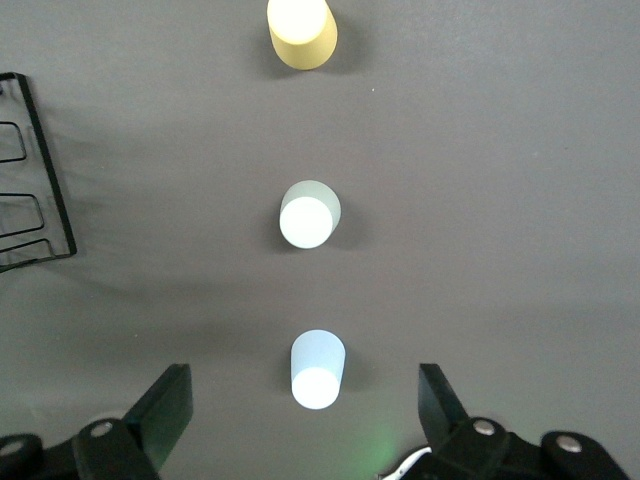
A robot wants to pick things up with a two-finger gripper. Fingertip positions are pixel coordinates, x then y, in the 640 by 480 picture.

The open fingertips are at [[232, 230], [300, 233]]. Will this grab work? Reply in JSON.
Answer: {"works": false, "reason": "finger_hits_object"}

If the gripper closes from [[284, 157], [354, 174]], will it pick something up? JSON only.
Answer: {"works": false, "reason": "misses"}

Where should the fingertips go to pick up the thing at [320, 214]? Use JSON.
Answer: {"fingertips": [[274, 206], [341, 222]]}

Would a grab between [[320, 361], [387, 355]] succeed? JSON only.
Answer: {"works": false, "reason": "finger_hits_object"}

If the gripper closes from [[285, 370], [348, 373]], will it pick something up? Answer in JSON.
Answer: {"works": true}

